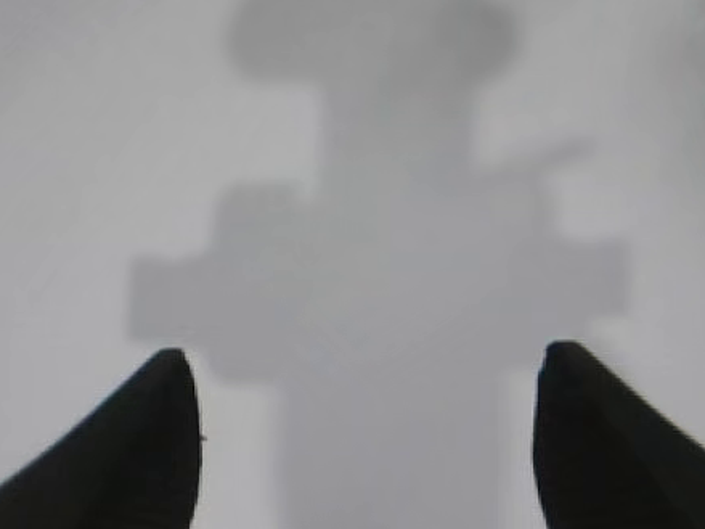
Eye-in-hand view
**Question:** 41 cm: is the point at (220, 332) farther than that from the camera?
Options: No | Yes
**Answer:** No

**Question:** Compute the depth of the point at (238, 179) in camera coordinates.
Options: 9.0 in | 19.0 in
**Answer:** 9.0 in

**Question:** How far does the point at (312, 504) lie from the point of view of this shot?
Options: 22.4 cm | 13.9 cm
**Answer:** 22.4 cm

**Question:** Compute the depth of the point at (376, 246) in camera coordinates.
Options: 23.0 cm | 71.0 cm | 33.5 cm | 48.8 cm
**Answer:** 23.0 cm

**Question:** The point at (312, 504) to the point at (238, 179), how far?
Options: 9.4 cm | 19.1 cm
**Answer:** 9.4 cm

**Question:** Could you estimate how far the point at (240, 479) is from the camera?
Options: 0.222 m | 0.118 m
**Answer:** 0.222 m

